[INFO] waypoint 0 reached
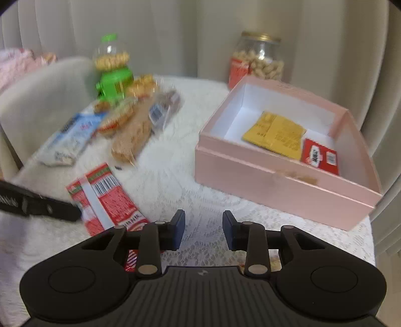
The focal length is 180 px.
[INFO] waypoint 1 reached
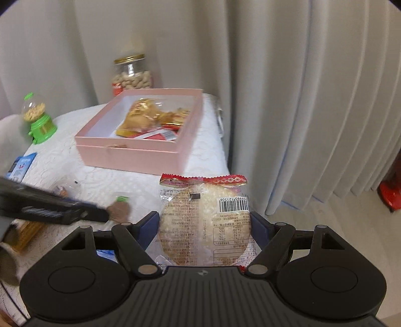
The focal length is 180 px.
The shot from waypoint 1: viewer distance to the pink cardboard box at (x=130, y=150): 26.4 cm
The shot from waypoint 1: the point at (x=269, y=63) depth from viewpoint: 41.1 cm
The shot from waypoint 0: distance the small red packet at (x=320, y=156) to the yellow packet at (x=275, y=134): 7.9 cm
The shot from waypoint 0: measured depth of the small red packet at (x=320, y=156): 24.6 cm
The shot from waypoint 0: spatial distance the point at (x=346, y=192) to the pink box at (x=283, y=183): 6.7 cm
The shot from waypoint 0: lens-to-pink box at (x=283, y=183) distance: 17.0 cm
